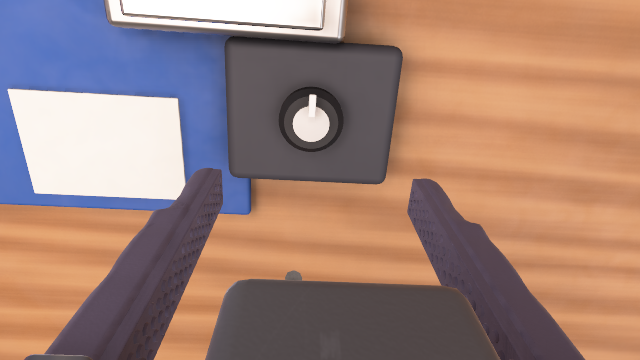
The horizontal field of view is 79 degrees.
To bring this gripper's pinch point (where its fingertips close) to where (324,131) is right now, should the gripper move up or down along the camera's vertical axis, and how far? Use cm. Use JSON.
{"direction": "up", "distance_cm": 4.0}

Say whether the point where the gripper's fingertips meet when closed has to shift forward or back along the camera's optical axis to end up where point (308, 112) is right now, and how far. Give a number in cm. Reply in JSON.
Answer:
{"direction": "forward", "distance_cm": 10.2}

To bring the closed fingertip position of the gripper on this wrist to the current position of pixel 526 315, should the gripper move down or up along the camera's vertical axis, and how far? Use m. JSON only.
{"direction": "down", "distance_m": 0.027}

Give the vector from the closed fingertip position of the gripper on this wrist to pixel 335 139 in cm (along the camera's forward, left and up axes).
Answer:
(12.2, -1.3, 3.5)

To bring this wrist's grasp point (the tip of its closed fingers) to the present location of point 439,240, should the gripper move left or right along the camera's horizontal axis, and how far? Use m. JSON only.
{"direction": "right", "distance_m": 0.041}

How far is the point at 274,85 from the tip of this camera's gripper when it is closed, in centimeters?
14.0

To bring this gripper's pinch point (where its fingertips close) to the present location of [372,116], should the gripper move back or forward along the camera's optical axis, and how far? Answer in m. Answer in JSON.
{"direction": "forward", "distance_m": 0.125}

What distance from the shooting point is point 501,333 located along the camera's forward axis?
0.089m

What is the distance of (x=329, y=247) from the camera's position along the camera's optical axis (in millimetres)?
381

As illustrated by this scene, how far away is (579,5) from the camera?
11.65 inches

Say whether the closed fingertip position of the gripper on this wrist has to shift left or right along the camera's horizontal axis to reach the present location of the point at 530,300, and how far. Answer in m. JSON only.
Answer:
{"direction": "right", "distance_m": 0.054}

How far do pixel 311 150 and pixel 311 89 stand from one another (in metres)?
0.045

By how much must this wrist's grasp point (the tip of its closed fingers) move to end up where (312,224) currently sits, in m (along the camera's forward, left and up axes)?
(0.201, 0.006, -0.038)

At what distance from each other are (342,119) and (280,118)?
0.149 ft

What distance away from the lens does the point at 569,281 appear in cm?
40.4

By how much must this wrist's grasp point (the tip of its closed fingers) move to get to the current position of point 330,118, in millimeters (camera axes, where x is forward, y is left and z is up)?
(112, -9, 49)

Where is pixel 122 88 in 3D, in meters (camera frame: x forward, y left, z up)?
(0.303, 0.154, 0.072)

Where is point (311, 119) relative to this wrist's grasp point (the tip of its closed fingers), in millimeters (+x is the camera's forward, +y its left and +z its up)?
(107, 5, 48)

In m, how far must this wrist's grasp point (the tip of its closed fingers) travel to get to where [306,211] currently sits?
0.197
